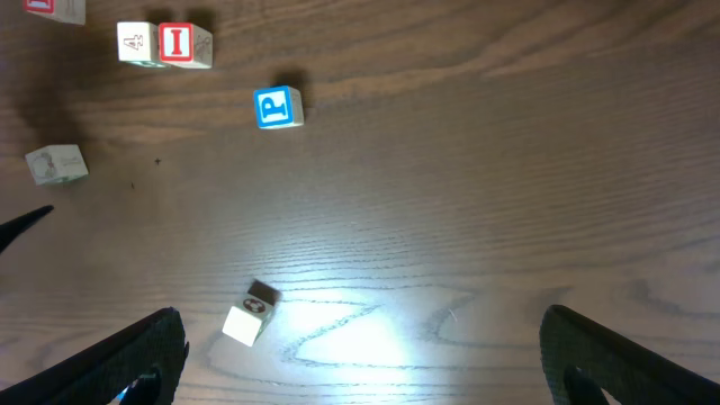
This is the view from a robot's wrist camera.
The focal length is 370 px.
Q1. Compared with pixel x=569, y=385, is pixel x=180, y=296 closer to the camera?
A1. No

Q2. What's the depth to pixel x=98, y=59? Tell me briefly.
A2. Around 33.9 cm.

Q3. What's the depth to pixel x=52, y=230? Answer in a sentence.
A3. Pixel x=52, y=230 sits about 37.9 cm away.

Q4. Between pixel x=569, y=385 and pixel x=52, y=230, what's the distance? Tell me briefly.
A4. Roughly 47.3 cm in a straight line.

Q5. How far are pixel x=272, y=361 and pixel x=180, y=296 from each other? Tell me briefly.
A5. ~11.4 cm

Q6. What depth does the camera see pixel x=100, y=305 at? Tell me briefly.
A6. Around 38.5 cm.

